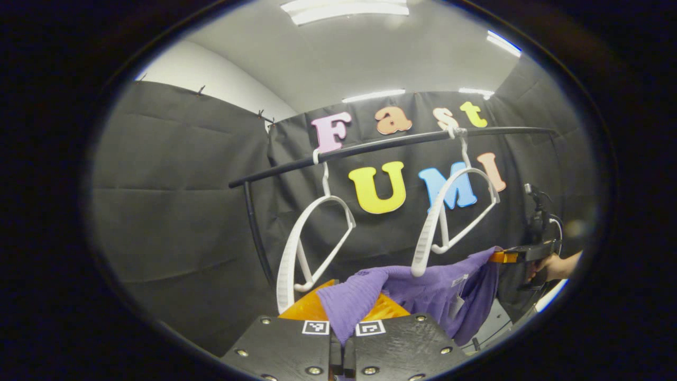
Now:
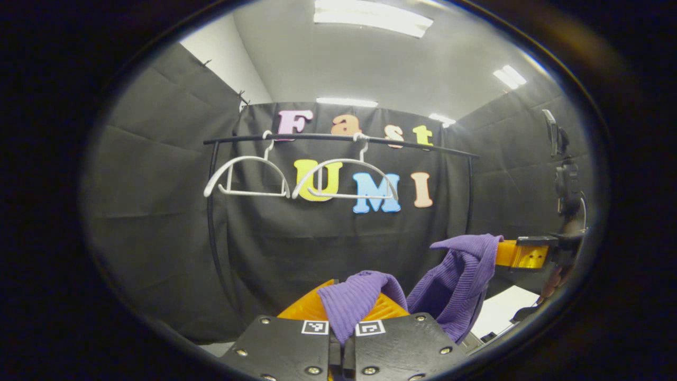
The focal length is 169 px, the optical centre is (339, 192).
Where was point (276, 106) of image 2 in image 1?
[305, 116]
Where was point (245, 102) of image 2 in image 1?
[269, 121]
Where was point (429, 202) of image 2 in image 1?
[503, 184]
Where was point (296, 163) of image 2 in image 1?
[351, 174]
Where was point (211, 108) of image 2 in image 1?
[231, 134]
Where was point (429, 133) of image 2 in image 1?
[477, 108]
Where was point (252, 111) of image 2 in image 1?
[281, 128]
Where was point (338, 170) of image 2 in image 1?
[400, 172]
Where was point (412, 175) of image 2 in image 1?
[479, 158]
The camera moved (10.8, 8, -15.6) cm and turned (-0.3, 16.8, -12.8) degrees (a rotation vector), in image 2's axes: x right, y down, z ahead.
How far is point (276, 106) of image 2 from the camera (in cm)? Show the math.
Same point in image 1: (305, 116)
Lens distortion: too large to triangulate
Depth by eye ≈ 124.3 cm
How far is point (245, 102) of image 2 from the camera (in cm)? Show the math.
Same point in image 1: (269, 121)
Lens distortion: too large to triangulate
Depth by eye ≈ 122.8 cm
